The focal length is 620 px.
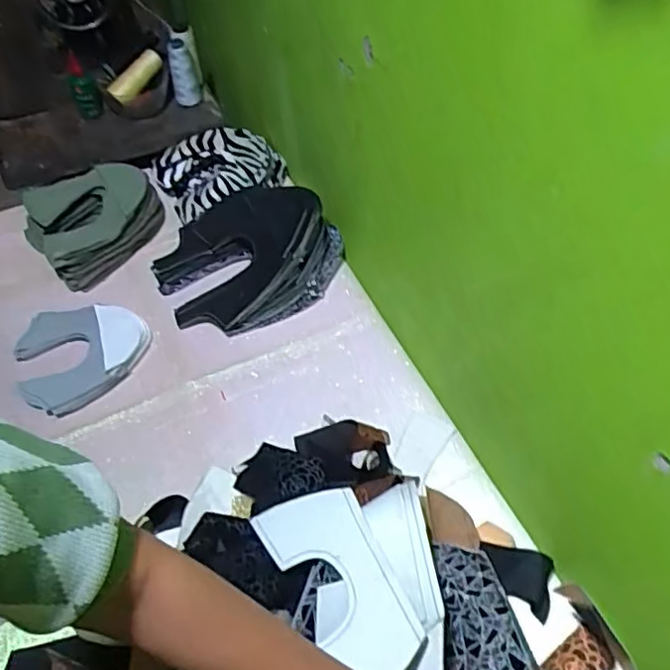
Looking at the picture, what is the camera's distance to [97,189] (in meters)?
0.93

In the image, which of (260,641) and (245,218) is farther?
(245,218)

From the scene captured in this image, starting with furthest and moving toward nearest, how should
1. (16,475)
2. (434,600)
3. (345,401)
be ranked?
(345,401) > (434,600) > (16,475)

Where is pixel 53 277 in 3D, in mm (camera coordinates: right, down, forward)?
(-416, -86, 921)

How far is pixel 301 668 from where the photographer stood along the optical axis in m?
0.41

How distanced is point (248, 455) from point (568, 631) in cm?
37.7

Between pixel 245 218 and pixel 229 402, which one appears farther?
pixel 245 218

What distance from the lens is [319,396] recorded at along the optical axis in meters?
0.78

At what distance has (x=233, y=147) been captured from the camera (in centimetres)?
99.4

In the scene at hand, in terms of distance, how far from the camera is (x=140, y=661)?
566 mm

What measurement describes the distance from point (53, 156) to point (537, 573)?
101.6 centimetres

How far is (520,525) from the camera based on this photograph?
0.67 metres

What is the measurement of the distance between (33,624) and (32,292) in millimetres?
675

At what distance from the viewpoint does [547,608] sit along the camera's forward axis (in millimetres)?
610

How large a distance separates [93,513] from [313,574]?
0.888 ft

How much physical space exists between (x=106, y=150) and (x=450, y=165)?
76.3 centimetres

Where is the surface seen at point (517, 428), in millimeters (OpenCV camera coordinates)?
(188, 96, 642)

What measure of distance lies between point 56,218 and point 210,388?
1.219 feet

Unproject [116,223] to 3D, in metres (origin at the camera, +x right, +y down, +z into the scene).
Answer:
(-0.315, -0.161, 0.899)

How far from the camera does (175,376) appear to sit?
31.44 inches

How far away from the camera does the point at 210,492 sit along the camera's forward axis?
0.69 meters

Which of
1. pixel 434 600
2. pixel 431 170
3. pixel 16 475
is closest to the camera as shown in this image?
pixel 16 475

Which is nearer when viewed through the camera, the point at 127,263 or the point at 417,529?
the point at 417,529
